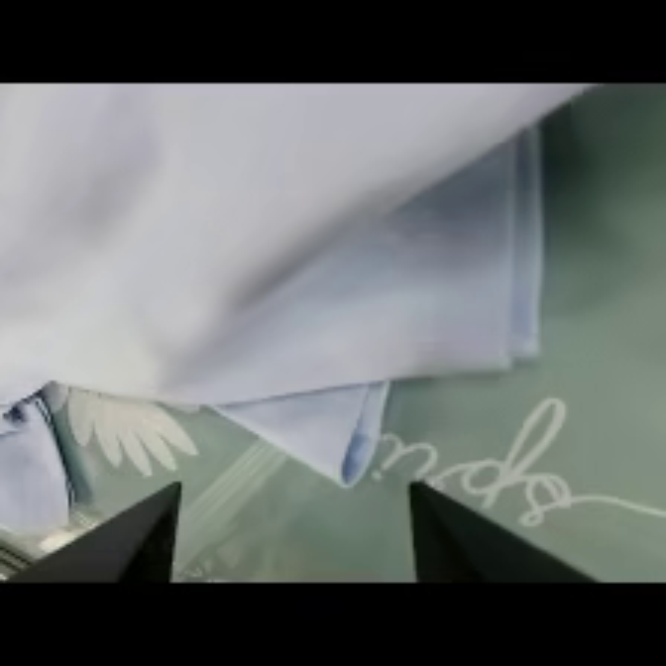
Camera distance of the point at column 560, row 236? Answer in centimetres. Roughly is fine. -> about 16cm
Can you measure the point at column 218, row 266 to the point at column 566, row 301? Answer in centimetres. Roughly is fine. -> about 10cm
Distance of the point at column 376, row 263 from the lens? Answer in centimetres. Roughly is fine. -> about 20cm
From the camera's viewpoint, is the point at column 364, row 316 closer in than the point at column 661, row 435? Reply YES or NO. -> NO
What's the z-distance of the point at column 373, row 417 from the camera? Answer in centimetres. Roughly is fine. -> about 23cm
